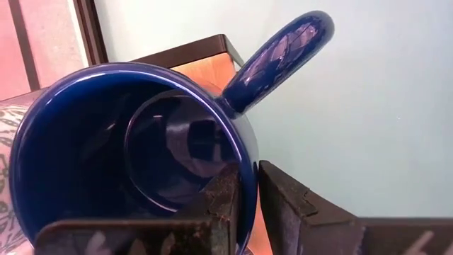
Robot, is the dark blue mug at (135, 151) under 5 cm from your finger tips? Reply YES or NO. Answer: NO.
